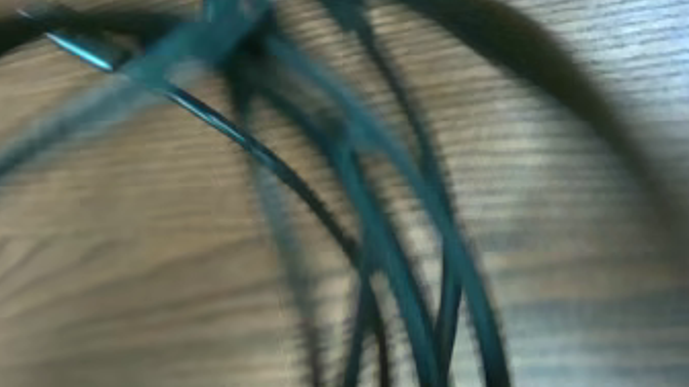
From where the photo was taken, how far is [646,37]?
213 millimetres

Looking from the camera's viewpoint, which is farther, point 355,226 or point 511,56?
point 355,226

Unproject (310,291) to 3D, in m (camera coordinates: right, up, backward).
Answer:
(-0.014, -0.039, -0.265)

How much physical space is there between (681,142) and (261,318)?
0.539ft

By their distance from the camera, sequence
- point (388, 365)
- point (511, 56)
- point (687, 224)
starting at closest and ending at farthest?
point (687, 224), point (511, 56), point (388, 365)

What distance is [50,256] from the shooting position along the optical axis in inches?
12.98

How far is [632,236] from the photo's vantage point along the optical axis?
0.216m

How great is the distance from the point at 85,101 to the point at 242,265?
0.389 feet

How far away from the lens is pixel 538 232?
228 mm

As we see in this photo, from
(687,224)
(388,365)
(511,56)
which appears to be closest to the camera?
(687,224)

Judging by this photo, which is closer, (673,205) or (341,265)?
(673,205)

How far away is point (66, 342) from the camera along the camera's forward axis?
1.072ft

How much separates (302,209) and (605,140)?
11.1 cm

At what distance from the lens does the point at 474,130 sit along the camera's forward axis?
0.774 ft

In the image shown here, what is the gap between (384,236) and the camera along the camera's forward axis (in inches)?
9.89

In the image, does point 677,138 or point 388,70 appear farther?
point 388,70

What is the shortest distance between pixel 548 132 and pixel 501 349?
7.5 cm

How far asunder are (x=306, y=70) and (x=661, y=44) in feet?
0.395

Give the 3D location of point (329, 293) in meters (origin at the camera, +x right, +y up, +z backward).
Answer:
(-0.007, -0.040, -0.261)

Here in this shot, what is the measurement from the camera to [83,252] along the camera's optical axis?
0.319m

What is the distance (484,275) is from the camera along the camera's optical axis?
236 mm

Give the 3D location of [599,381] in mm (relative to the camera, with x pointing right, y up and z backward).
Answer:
(81, -61, -221)

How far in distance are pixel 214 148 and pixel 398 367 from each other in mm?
118
